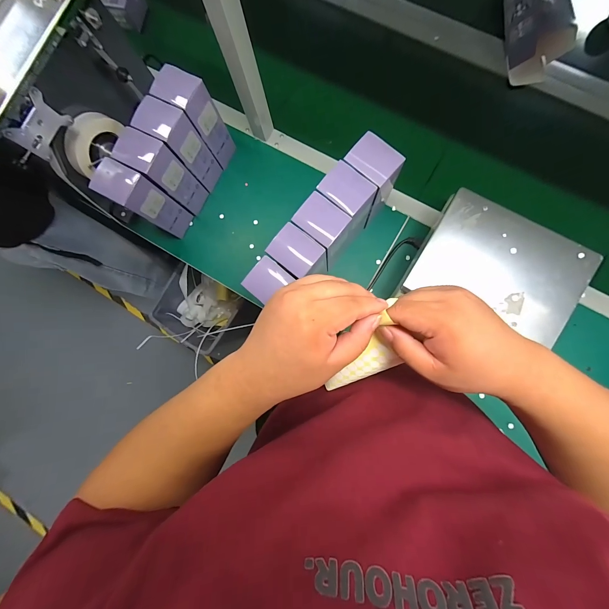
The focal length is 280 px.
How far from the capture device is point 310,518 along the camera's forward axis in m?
0.193

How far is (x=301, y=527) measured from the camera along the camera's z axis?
187mm

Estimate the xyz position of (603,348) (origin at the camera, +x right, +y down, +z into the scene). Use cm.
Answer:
(60.9, 9.0, 57.7)

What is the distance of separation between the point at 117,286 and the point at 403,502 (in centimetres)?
101.5

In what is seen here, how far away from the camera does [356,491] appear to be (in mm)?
214

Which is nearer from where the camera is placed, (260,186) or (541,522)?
(541,522)

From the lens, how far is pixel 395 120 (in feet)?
2.375

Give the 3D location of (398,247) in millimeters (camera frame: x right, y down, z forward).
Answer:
(212, -128, 636)

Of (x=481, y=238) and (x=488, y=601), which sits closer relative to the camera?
(x=488, y=601)

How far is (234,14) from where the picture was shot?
1.415 feet

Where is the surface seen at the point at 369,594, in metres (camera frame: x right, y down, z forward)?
(0.036, 0.162, 0.158)

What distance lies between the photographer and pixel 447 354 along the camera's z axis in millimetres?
228

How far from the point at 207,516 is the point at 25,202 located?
30.31 inches

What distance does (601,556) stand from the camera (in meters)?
0.158

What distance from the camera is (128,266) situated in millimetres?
908

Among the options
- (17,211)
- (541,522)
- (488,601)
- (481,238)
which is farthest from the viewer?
(17,211)

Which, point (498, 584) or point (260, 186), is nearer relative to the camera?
point (498, 584)

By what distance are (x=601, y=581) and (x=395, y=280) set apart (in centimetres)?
51.7

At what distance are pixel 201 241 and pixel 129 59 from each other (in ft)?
1.208

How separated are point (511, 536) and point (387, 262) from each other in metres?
0.519

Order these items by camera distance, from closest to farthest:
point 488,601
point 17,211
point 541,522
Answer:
1. point 488,601
2. point 541,522
3. point 17,211

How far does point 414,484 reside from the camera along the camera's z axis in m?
0.221

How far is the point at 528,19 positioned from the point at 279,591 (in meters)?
1.025
